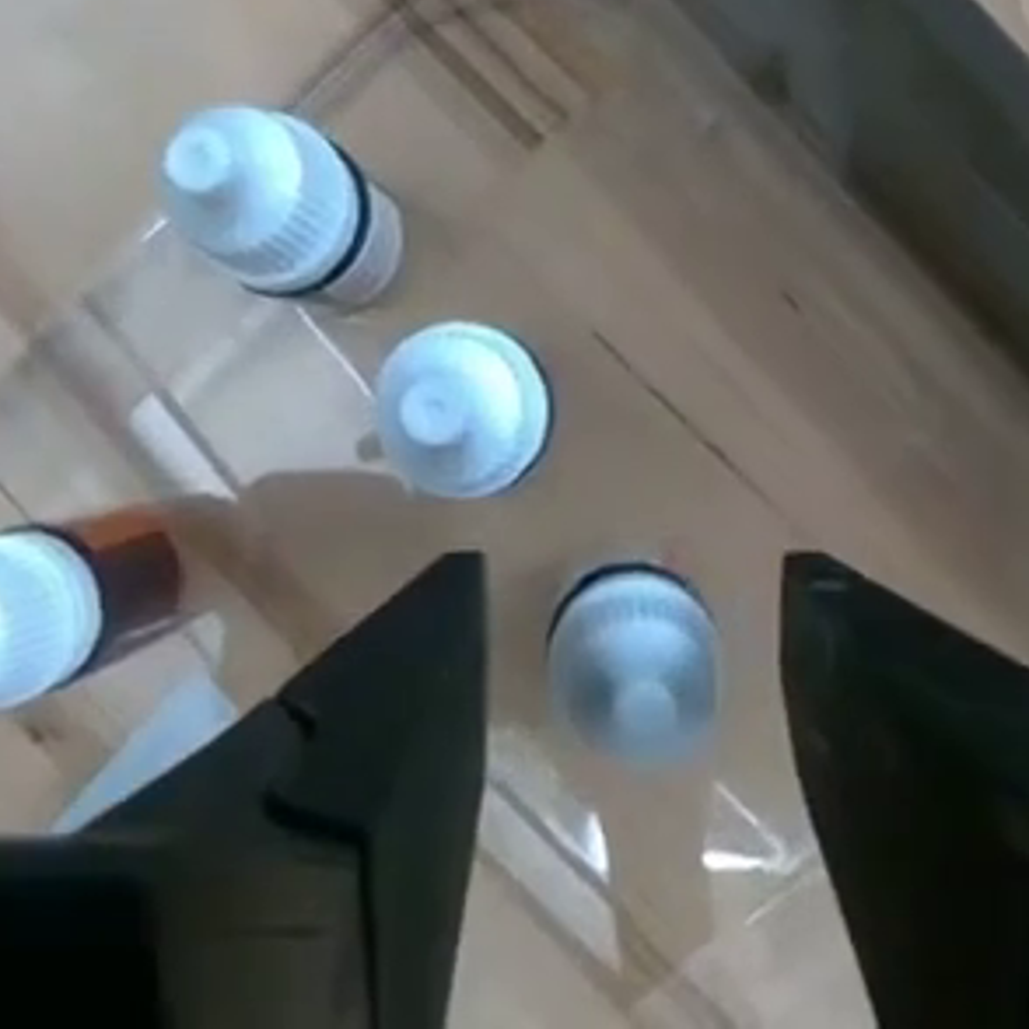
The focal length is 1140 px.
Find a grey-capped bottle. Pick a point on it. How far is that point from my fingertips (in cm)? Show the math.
Where the fingertips would meet: at (647, 594), depth ≈ 10.9 cm
Grey-capped bottle: at (628, 652), depth ≈ 10.2 cm
Forward = object depth - fingertip depth = 10.2 - 10.9 = -0.7 cm
Right of the fingertips ≈ -0.2 cm
Down from the fingertips ≈ 0.4 cm
Straight-line distance = √(forward² + right² + down²) = √((-0.7)² + (-0.2)² + 0.4²) = 0.8 cm
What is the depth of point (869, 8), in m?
0.125
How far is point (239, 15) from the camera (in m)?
0.148
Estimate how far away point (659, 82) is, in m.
0.144
